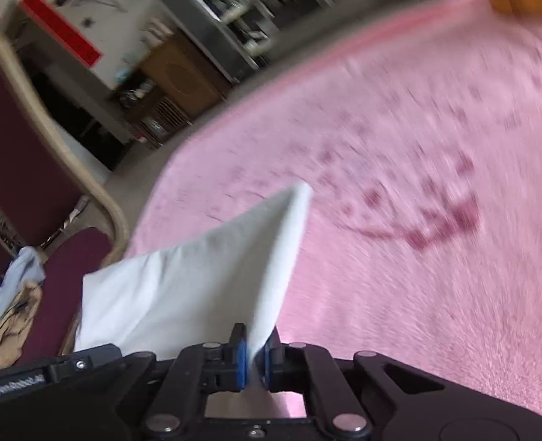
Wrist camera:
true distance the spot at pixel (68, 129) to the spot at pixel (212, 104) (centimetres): 194.6
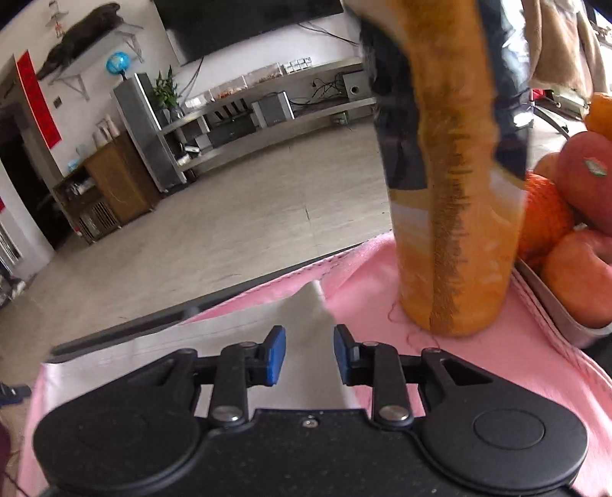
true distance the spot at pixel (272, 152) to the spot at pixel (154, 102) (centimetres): 92.9
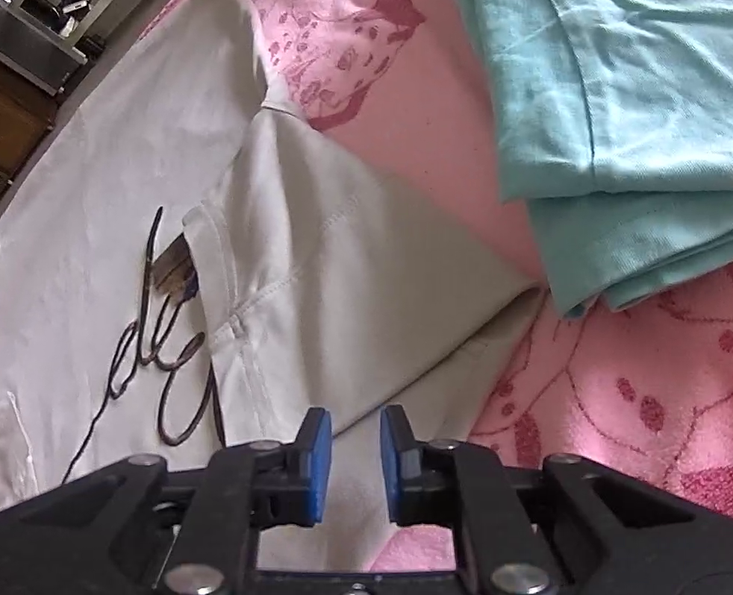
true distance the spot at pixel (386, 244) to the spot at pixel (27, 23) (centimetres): 227.3
